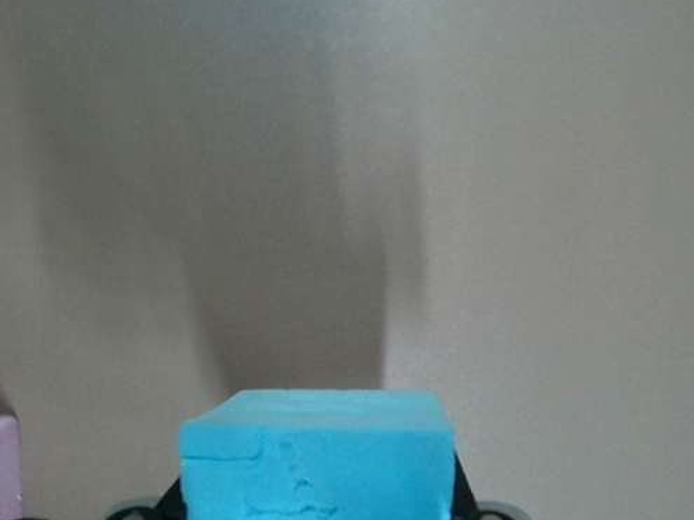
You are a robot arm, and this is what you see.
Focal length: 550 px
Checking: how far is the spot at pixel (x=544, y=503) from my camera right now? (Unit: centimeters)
Estimated at 23.5 centimeters.
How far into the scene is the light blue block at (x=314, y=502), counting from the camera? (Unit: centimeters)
11.4 centimeters from the camera.
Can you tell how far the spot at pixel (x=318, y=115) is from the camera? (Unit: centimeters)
That's 21.5 centimeters.
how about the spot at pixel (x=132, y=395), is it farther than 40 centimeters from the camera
no
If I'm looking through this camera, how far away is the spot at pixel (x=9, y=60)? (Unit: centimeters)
That's 20.8 centimeters.
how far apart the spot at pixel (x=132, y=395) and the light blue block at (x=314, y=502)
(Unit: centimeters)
Approximately 13.5 centimeters.
